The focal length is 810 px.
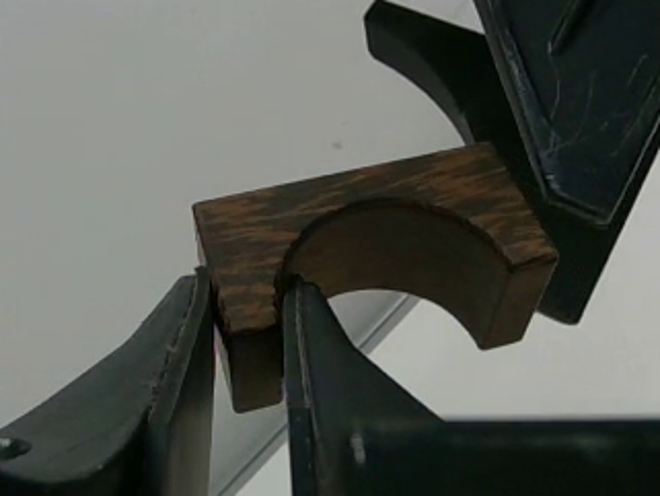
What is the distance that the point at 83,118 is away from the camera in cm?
69.6

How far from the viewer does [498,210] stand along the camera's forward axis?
0.148 meters

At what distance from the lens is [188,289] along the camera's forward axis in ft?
0.453

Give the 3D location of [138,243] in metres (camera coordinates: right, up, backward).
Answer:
(-0.179, 0.004, -0.746)

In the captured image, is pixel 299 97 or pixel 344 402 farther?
pixel 299 97

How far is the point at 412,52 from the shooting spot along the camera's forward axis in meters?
0.255

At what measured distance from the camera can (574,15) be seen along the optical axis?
16.4cm

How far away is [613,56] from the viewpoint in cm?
16.1

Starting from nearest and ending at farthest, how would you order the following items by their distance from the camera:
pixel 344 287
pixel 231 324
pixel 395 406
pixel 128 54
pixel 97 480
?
pixel 97 480
pixel 395 406
pixel 231 324
pixel 344 287
pixel 128 54

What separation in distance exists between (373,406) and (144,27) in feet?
2.173

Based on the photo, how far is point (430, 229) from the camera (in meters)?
0.152

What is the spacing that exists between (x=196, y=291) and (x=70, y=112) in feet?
1.984

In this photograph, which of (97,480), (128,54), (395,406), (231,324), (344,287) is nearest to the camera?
(97,480)

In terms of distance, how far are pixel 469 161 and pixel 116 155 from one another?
60.7 centimetres

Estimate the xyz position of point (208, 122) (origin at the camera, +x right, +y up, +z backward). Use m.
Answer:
(-0.113, 0.117, -0.739)

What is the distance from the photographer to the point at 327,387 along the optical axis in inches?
3.69

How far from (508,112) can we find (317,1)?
54.4cm

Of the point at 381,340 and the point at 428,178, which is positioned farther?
the point at 381,340

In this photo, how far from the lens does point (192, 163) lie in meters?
0.743

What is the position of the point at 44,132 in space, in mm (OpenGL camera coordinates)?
(-250, 101, -687)

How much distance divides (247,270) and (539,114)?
0.066 m

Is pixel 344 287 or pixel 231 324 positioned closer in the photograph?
pixel 231 324
